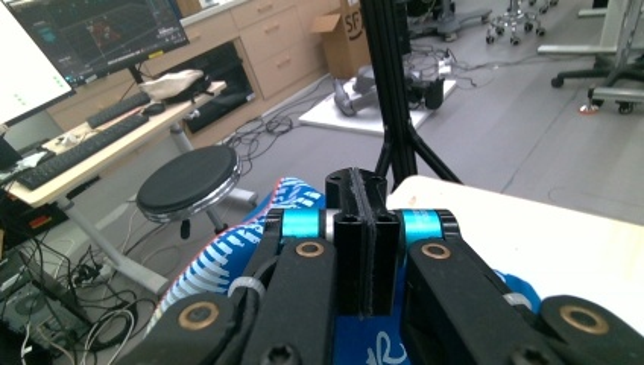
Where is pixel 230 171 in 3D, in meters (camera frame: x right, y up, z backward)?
(-0.265, 0.033, -0.948)

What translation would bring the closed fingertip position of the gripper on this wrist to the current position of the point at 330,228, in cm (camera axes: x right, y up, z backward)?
(-0.7, -0.5, 2.6)

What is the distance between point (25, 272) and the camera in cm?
122.0

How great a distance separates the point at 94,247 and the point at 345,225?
2.139m

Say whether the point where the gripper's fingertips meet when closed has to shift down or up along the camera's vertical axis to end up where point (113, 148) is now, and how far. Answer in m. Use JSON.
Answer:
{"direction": "up", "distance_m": 0.124}

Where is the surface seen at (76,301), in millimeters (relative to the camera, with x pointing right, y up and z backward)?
(-1044, -507, -1389)

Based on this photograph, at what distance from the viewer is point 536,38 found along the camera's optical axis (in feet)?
8.078

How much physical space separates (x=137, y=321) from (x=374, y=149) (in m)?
1.389

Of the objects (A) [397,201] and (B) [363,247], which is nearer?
(B) [363,247]

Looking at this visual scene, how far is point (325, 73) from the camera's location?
306.7cm

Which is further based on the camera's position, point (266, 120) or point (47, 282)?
point (266, 120)

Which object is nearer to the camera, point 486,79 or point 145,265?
point 145,265

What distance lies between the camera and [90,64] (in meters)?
1.343

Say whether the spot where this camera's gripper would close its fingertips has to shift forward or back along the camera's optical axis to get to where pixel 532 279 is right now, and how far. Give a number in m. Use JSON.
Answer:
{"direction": "forward", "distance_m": 0.253}

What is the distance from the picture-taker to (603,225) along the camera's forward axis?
0.410m

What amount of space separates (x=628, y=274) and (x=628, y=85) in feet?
6.169

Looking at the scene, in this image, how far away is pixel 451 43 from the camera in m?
2.864

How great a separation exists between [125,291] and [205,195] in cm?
94.9

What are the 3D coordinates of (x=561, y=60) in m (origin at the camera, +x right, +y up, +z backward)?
(1.532, 0.784, -2.096)

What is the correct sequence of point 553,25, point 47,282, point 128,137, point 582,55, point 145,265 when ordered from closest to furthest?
point 128,137 → point 47,282 → point 145,265 → point 582,55 → point 553,25

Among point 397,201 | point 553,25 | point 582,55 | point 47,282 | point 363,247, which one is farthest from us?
point 553,25

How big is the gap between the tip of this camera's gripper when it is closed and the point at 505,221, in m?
0.423

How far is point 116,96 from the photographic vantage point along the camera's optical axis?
2000 mm

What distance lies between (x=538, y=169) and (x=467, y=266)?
1605 mm

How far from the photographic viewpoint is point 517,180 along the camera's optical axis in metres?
1.381

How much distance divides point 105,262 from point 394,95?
156.7cm

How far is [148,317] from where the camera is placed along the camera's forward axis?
1328 millimetres
